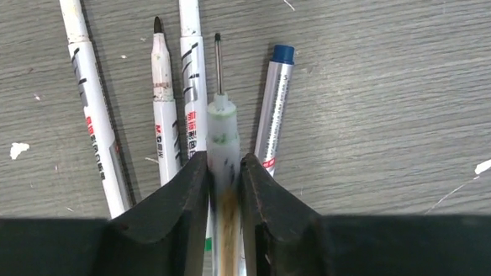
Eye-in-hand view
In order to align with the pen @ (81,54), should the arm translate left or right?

left

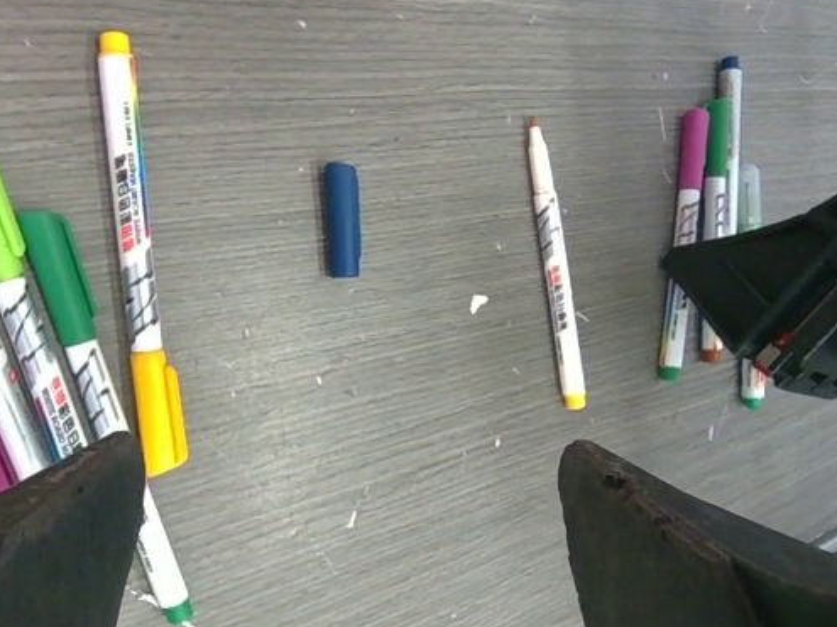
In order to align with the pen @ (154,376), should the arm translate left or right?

left

